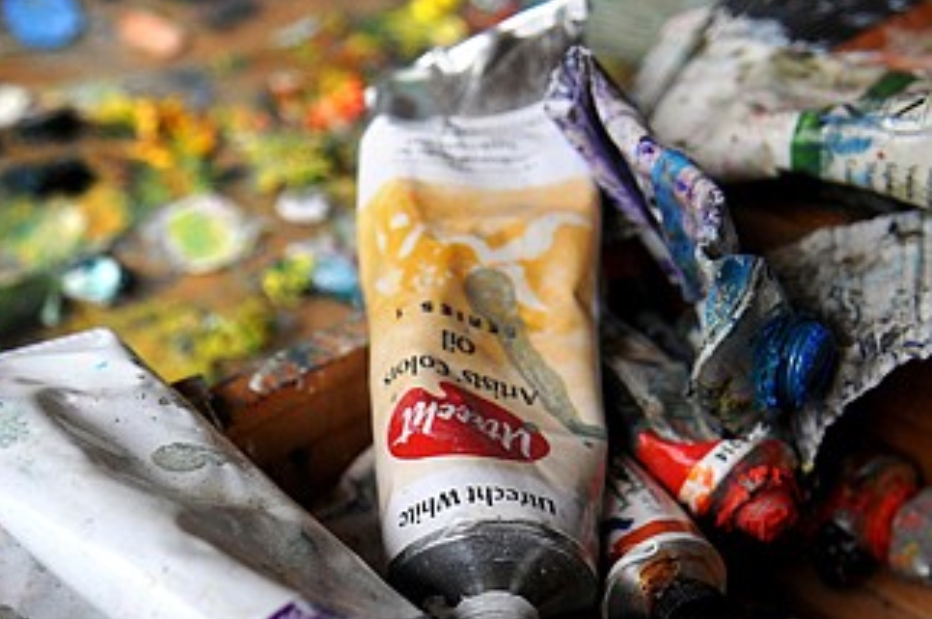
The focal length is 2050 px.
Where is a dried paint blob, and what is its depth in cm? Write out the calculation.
Position in the image: (204, 232)
Opposite edges: (151, 232), (253, 235)
Size in the image = √((253 - 151)² + (235 - 232)²) = 102 px
Physical size ≈ 3.1 cm
Depth = focal length × physical size / size in the image = 2050 × 3.1 / 102 = 62.3 cm
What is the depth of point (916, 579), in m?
0.485
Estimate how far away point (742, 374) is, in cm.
44.3
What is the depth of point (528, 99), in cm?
49.0
